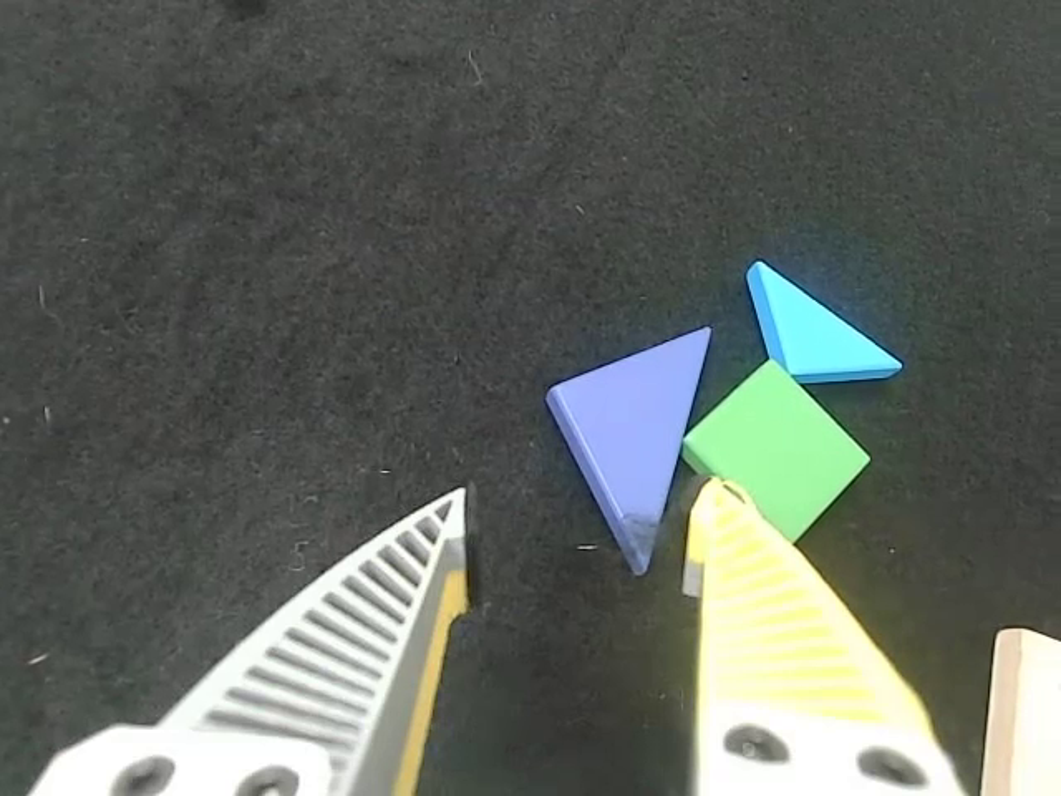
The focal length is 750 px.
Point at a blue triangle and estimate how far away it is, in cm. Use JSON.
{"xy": [620, 413], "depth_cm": 17.9}
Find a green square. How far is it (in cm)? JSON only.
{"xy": [768, 440], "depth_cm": 18.3}
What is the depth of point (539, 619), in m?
0.169
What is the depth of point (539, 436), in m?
0.184
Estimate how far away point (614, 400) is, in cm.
18.0
